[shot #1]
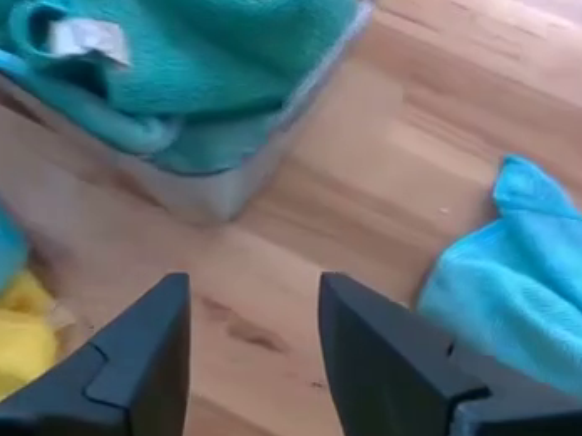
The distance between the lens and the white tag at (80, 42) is 22 centimetres.
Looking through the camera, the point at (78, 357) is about 7 centimetres away.
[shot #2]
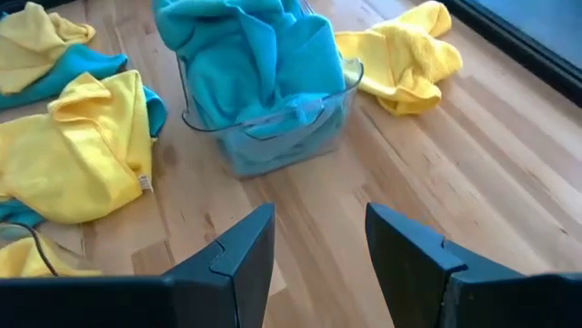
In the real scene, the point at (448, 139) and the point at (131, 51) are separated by 49 centimetres, point to point.
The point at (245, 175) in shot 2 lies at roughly 34 centimetres from the camera.
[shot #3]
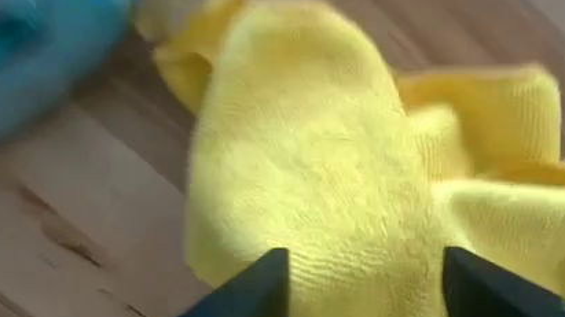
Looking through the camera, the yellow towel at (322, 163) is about 14 centimetres away.
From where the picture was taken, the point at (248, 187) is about 15 centimetres away.
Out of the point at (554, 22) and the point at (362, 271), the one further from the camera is the point at (554, 22).
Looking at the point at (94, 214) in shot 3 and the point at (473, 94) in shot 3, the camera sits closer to the point at (473, 94) in shot 3.
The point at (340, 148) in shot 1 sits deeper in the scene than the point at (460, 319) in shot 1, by 5 centimetres.
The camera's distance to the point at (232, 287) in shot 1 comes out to 30 centimetres.
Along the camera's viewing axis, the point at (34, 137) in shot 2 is 34 centimetres out.
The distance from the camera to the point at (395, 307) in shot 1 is 9 centimetres.
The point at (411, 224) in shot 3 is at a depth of 13 centimetres.
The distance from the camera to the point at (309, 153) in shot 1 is 33 centimetres.
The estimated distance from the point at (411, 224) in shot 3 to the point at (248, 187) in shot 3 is 5 centimetres.
